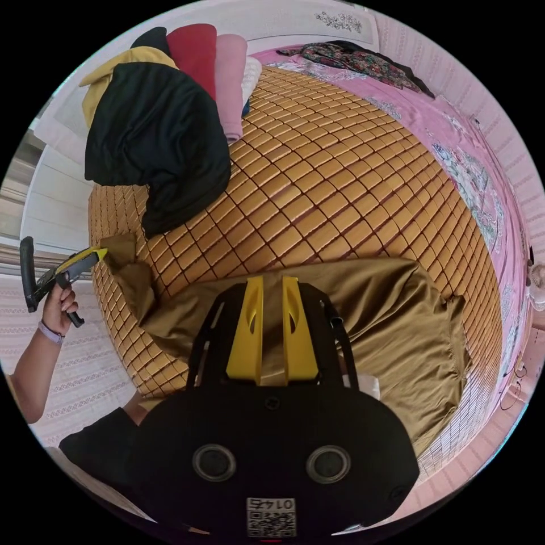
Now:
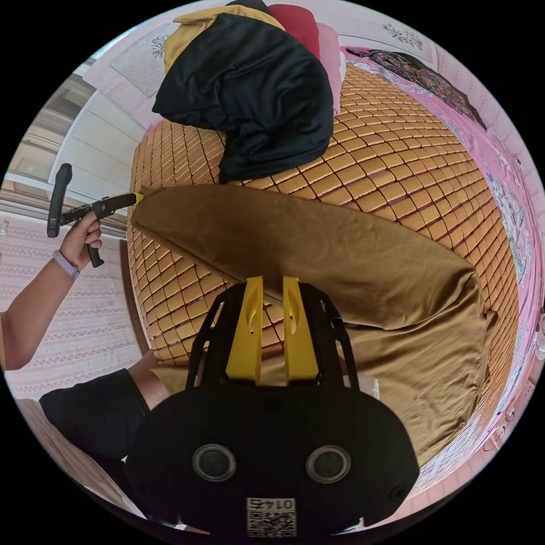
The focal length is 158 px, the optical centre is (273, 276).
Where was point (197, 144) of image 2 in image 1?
[131, 196]
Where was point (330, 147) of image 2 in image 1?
[232, 178]
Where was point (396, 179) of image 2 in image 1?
[302, 192]
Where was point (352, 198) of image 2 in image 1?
[254, 229]
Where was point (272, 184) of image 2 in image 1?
[186, 231]
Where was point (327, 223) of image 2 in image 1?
[233, 260]
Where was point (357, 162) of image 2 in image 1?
[260, 187]
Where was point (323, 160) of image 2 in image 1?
[227, 194]
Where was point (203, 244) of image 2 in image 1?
[146, 296]
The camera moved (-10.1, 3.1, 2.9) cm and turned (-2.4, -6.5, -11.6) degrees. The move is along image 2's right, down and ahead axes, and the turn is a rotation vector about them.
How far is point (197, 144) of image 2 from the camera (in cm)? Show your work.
Match in image 1: (131, 196)
Lens distortion: too large to triangulate
Depth by eye ≈ 27.3 cm
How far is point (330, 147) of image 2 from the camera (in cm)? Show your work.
Match in image 1: (232, 178)
Lens distortion: too large to triangulate
Depth by eye ≈ 20.6 cm
